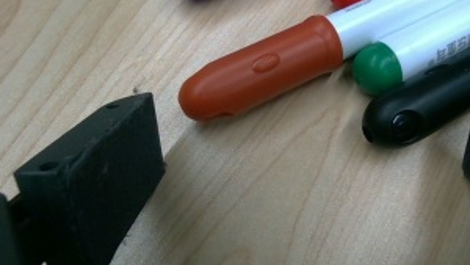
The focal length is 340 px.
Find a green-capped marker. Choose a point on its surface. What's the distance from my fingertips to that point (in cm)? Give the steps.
Where the fingertips would meet: at (319, 138), depth ~ 11.2 cm
Green-capped marker: at (376, 68), depth ~ 9.5 cm
Forward = object depth - fingertip depth = 9.5 - 11.2 = -1.7 cm
Right of the fingertips ~ 1.4 cm
Down from the fingertips ~ -2.1 cm
Distance = sqrt(forward**2 + right**2 + down**2) = sqrt((-1.7)**2 + 1.4**2 + (-2.1)**2) = 3.0 cm
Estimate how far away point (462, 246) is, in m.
0.089
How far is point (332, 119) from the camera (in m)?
0.103
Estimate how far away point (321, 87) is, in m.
0.107
